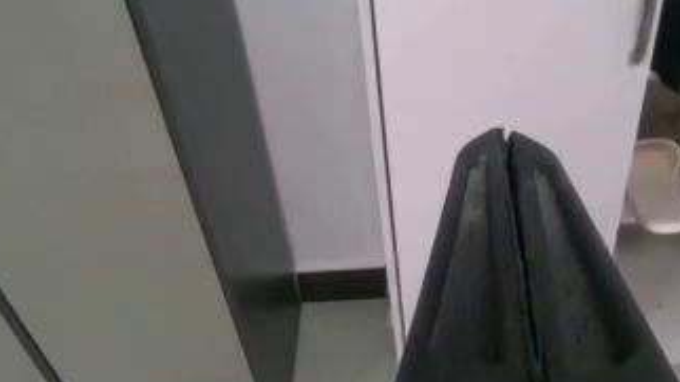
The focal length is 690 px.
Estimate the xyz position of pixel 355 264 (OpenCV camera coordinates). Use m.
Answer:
(0.029, 0.116, 1.090)

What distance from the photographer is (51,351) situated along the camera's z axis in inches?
33.30

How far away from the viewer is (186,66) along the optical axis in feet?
2.191

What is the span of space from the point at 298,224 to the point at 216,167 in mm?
318

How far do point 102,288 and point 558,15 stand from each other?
543mm

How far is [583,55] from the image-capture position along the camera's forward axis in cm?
56.0

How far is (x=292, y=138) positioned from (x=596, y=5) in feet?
1.630

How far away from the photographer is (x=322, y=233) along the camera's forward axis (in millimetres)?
1052

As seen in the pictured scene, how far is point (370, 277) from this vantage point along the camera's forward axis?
1.099 m

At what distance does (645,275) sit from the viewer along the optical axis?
0.905 metres

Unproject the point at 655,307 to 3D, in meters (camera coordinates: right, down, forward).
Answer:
(0.422, 0.156, 0.868)

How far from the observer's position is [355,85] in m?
0.884

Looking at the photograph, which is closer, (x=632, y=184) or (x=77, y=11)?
(x=77, y=11)

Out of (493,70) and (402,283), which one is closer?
(493,70)

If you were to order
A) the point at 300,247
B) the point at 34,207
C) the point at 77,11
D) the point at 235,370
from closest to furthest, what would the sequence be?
the point at 77,11
the point at 34,207
the point at 235,370
the point at 300,247

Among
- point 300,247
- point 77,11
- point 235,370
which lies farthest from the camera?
point 300,247

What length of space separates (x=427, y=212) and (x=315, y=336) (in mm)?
467

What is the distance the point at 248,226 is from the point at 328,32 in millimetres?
252

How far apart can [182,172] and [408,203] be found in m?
0.214

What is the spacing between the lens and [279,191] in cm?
100.3

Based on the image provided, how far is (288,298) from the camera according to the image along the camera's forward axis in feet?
3.442

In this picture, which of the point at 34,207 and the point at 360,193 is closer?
the point at 34,207

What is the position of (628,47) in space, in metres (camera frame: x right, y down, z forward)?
(0.244, -0.122, 0.551)
